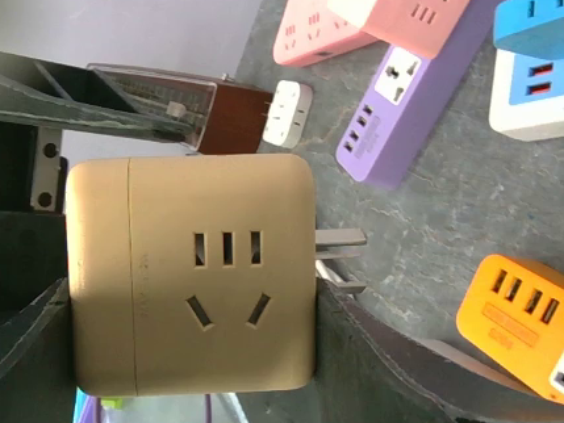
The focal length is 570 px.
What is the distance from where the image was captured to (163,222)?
0.411 ft

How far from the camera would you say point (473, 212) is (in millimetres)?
373

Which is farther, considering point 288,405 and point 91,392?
point 288,405

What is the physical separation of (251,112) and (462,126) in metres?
0.29

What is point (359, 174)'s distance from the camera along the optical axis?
428mm

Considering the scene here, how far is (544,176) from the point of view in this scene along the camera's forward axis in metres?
0.34

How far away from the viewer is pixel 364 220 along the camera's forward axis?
0.46 meters

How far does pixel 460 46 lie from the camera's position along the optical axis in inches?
15.30

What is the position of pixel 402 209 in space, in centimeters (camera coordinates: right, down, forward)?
(8.5, -0.1, 42.7)

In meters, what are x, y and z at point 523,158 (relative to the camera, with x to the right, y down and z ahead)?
(0.138, -0.031, 0.351)

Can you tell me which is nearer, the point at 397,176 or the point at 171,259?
the point at 171,259

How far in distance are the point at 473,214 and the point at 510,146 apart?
0.05m

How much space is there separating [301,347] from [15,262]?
0.428ft

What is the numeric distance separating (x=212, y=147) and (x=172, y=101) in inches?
2.66

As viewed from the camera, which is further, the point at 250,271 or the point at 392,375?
the point at 250,271

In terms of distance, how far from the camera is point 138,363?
12.4 centimetres

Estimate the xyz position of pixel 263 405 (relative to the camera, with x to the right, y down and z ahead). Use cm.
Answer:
(-1.8, 18.0, 52.4)

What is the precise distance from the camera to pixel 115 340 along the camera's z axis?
12.3 cm

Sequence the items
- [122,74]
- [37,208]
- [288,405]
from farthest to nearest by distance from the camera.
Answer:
[122,74], [288,405], [37,208]

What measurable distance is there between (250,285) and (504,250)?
260 mm

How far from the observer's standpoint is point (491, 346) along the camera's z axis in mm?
305

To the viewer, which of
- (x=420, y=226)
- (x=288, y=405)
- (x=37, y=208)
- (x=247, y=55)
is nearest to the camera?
(x=37, y=208)

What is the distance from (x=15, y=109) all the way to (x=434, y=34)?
282 mm
